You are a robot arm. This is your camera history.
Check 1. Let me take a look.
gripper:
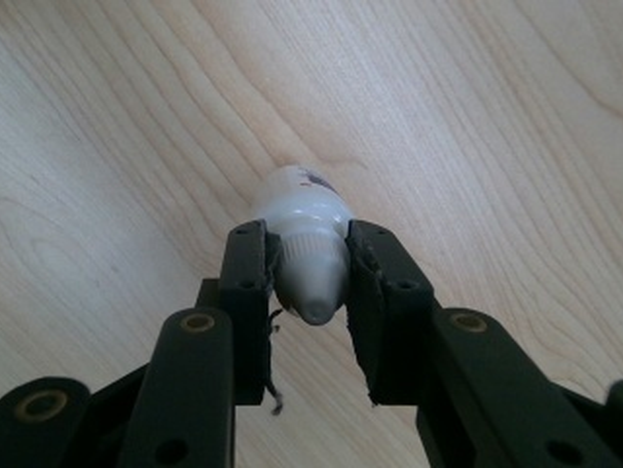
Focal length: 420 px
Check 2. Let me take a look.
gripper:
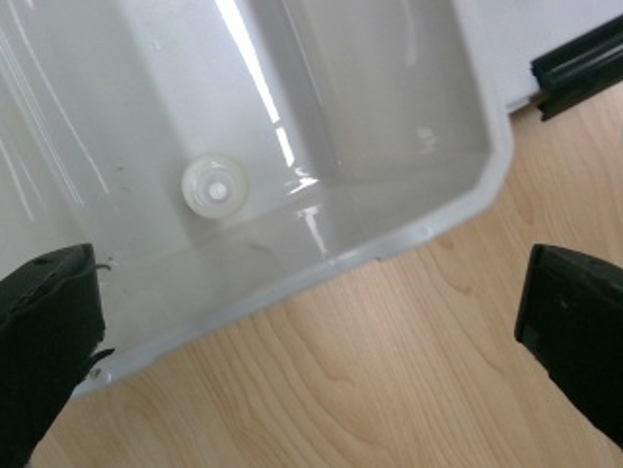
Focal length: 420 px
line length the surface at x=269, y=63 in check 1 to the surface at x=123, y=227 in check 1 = 0.09 m
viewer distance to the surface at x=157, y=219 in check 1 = 0.17 m
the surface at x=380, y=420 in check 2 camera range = 0.28 m
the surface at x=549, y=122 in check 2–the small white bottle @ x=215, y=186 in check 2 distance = 0.22 m
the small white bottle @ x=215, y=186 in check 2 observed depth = 0.24 m
